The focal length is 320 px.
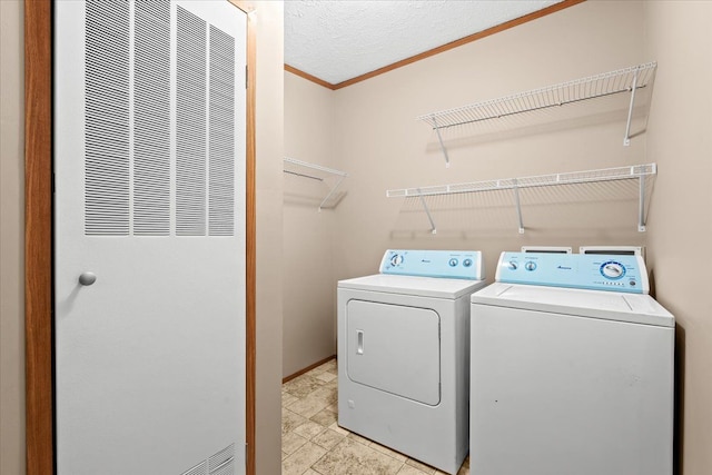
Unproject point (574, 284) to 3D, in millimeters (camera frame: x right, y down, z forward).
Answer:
(1125, 240, 1646)

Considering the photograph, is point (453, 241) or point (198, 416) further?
point (453, 241)

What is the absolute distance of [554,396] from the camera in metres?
1.30

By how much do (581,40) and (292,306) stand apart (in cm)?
272

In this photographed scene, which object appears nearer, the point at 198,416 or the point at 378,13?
the point at 198,416

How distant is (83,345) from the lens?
83cm

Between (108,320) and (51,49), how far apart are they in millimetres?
700

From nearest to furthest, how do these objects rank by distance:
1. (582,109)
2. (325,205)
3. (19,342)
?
1. (19,342)
2. (582,109)
3. (325,205)

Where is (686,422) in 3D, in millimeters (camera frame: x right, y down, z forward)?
(1105, 617, 1068)

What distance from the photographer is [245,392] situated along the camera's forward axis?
1.26m

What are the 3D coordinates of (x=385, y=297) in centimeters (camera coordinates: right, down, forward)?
(17, 35, 186)

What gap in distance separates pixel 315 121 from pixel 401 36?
1017 millimetres

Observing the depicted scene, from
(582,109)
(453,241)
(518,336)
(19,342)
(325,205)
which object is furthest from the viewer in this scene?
(325,205)

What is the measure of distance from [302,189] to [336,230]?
561 mm

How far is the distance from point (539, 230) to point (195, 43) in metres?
2.10

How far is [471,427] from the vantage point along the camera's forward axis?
59.9 inches

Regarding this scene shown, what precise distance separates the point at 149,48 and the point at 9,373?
922 millimetres

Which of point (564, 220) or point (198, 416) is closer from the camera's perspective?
point (198, 416)

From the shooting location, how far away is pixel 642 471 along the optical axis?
115 cm

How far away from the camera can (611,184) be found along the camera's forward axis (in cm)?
187

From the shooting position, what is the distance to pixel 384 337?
1.85 metres

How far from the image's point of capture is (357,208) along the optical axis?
9.78 feet

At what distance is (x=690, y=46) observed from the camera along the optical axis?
1.02 metres
